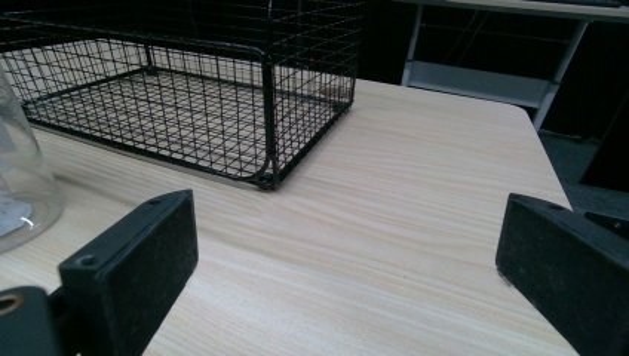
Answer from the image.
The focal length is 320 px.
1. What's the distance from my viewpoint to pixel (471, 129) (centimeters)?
37.4 cm
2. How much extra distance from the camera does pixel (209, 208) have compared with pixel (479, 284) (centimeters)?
4.4 cm
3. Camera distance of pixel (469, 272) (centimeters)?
19.5 cm
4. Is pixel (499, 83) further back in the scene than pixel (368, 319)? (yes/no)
Yes
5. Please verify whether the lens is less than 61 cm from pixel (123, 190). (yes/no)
Yes
